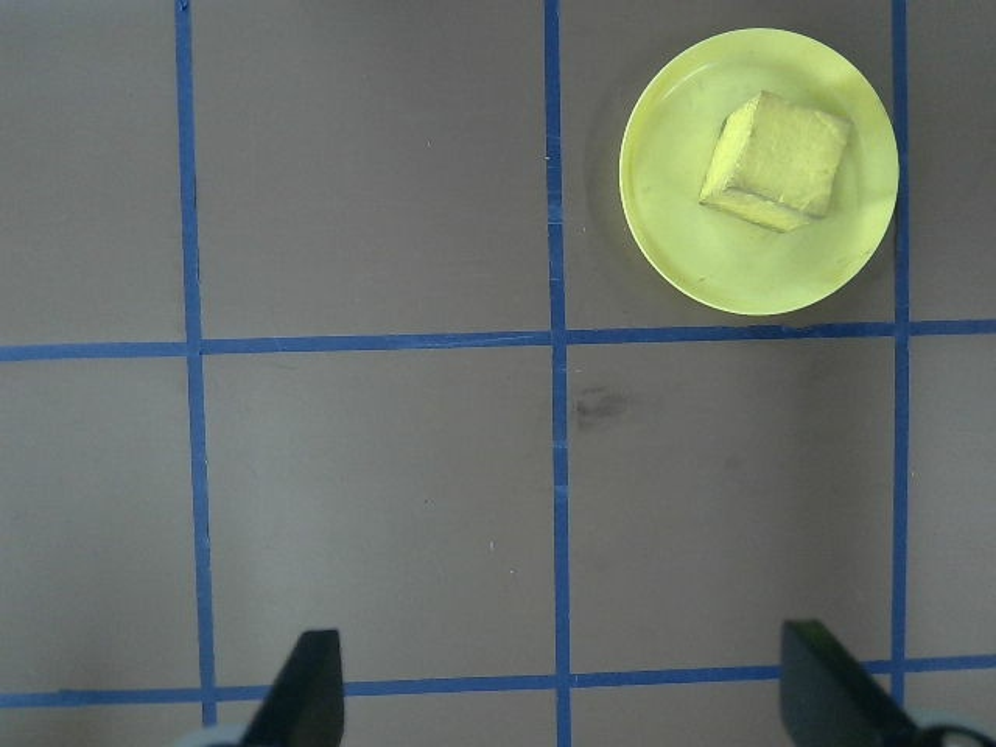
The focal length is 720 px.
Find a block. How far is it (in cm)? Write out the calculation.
Pixel: (780, 148)
Edge pixels: (756, 223), (797, 105)
Size in the image = sqrt((797 - 756)**2 + (223 - 105)**2) = 125 px
Real size ~ 7.6 cm
Distance = focal length * real size / size in the image = 720 * 7.6 / 125 = 43.8 cm
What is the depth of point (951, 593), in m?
0.506
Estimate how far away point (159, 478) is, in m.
0.482
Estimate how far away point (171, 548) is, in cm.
48.6
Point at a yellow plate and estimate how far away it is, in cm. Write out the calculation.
Pixel: (735, 265)
Edge pixels: (620, 171), (897, 171)
Size in the image = 897 - 620 = 277 px
Real size ~ 18.3 cm
Distance = focal length * real size / size in the image = 720 * 18.3 / 277 = 47.6 cm
